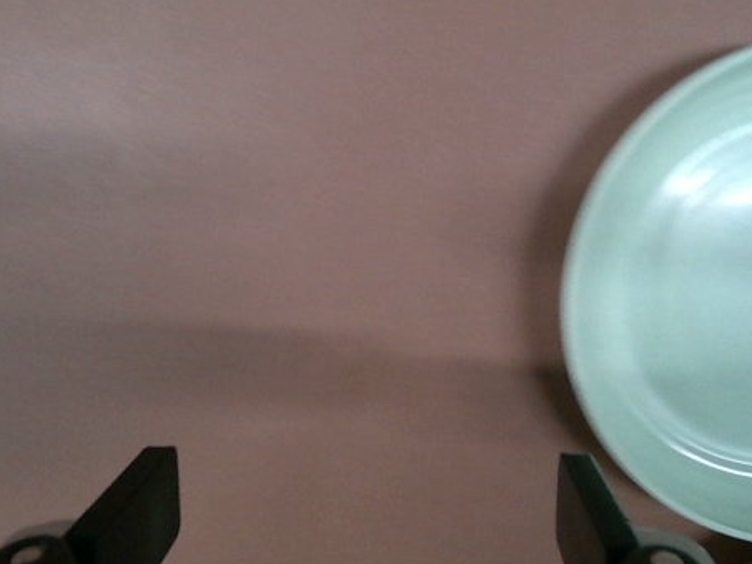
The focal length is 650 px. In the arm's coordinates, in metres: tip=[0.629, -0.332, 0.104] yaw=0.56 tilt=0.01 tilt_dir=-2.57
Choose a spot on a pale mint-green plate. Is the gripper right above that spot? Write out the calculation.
Pale mint-green plate: at (749, 320)
Spot straight below the gripper: (386, 366)
Offset right in the image ≈ 0.150 m
Offset up in the image ≈ 0.018 m
Image right, in the arm's axes = (cos(yaw), sin(yaw)) = (cos(0.56), sin(0.56)) = (0.847, 0.531)
Image up, in the arm's axes = (-sin(yaw), cos(yaw)) = (-0.531, 0.847)
Move = offset right · image right + offset up · image up = 0.150 · (0.847, 0.531) + 0.018 · (-0.531, 0.847) = (0.117, 0.095) m
Target = tip + move = (0.629, -0.332) + (0.117, 0.095) = (0.746, -0.237) m
Distance to move = √(0.117² + 0.095²) = 0.151 m
Lined up (within 0.02 m)? 0.151 ≥ 0.02, so no
